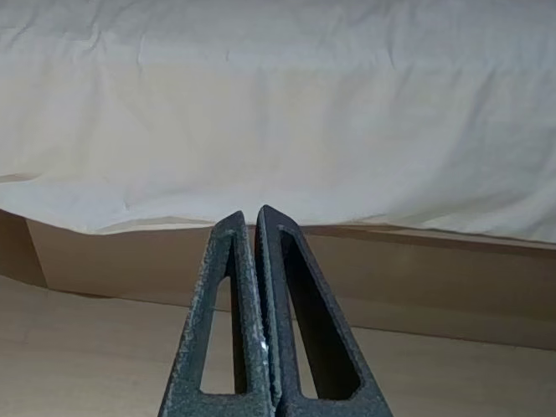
I'm trying to figure out if pixel (81, 238) or pixel (311, 120) is closer to the camera. Which?
(a) pixel (311, 120) (b) pixel (81, 238)
a
What is the distance between pixel (311, 120) and pixel (256, 190), measured point to point?
(a) 7 cm (b) 20 cm (c) 12 cm (d) 4 cm
c
Estimate the distance that separates pixel (7, 263) and pixel (326, 231).
(a) 102 cm (b) 65 cm
b
Please report how much more distance separates the camera from pixel (326, 231) than from pixel (264, 93).
(a) 6 cm (b) 3 cm (c) 11 cm (d) 20 cm
d
